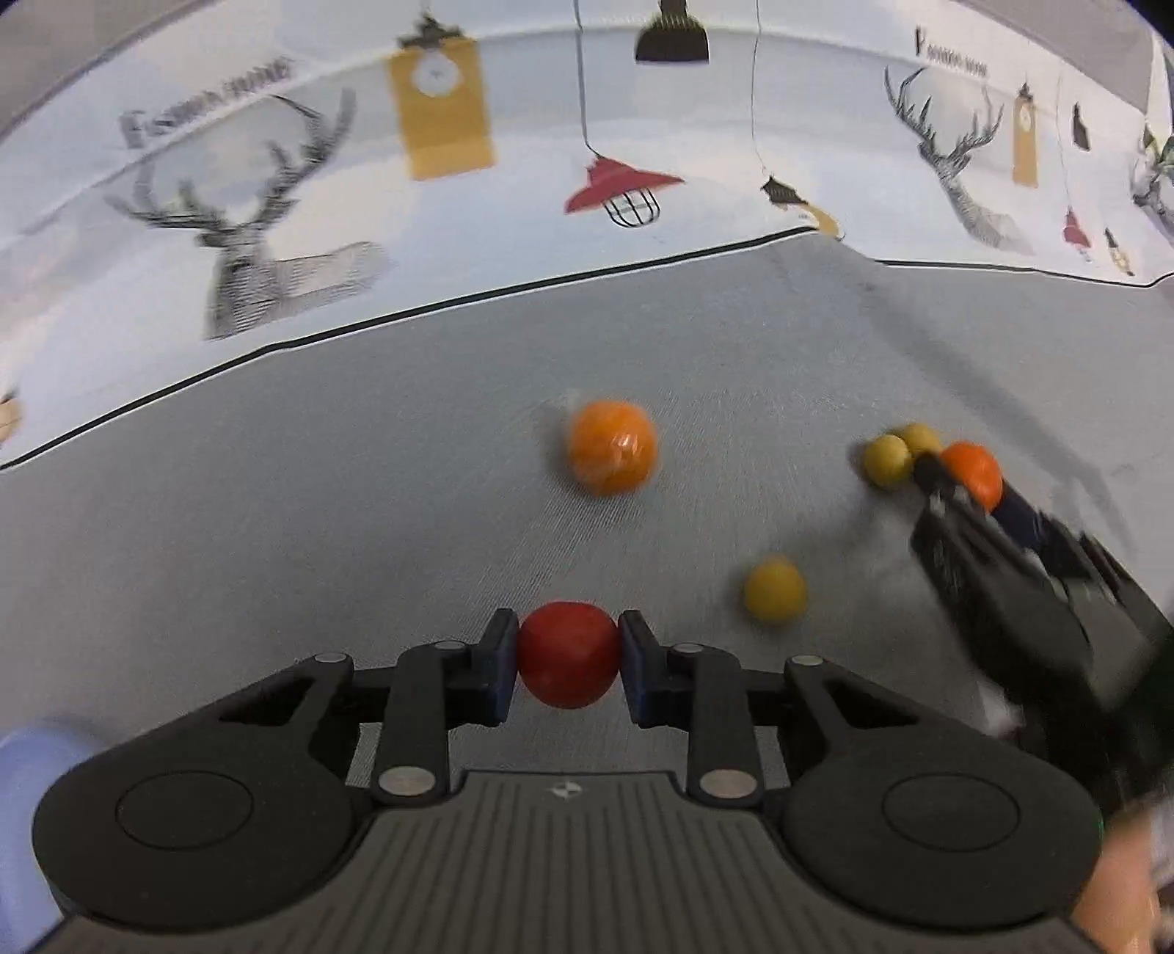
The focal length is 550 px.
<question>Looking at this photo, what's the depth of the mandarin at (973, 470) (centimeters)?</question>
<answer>19.2 cm from the camera.</answer>
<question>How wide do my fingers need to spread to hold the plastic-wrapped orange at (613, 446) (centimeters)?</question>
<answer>I'd say 3.6 cm.</answer>
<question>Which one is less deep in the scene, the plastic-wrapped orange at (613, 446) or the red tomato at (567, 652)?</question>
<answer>Pretty sure it's the red tomato.</answer>
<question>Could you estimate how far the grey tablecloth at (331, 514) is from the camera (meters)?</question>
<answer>0.219 m from the camera.</answer>
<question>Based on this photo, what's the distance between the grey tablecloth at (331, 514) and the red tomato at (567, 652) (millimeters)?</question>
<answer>Around 141 mm.</answer>
